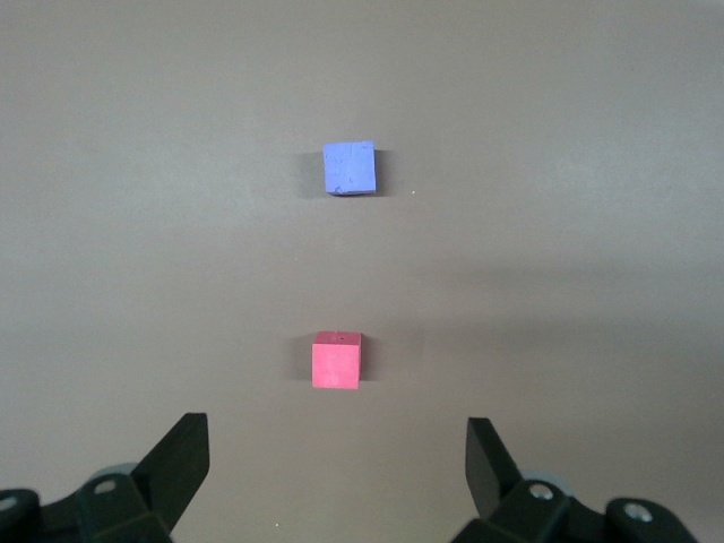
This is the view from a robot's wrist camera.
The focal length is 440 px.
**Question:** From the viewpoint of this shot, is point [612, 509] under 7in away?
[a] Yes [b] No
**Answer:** a

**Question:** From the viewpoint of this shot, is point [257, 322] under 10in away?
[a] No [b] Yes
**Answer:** a

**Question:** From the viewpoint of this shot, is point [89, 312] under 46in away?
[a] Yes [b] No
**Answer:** a

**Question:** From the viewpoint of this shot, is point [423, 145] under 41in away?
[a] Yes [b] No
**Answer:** a

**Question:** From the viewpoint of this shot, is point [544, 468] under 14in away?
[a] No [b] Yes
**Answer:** a

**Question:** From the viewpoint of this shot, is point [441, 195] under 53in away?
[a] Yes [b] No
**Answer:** a

